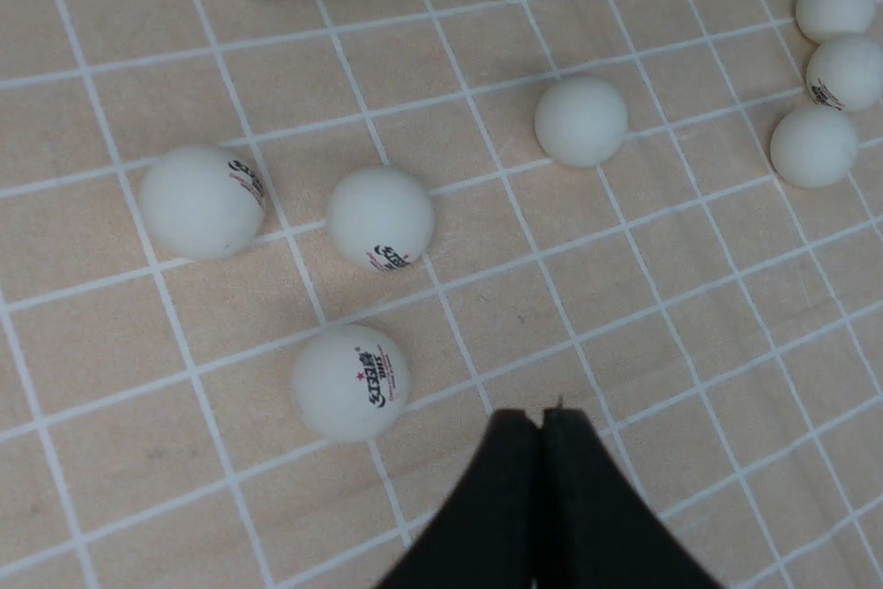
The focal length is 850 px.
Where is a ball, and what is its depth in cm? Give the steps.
Location: (201, 198)
Opposite edges: (139, 205), (263, 200)
Size in the image = sqrt((263 - 139)**2 + (205 - 200)**2) = 124 px
Actual size ~ 4.0 cm
Distance from the camera = focal length * actual size / size in the image = 850 * 4.0 / 124 = 27.4 cm
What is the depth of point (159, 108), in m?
0.322
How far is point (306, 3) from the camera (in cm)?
36.0
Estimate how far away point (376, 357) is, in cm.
28.4
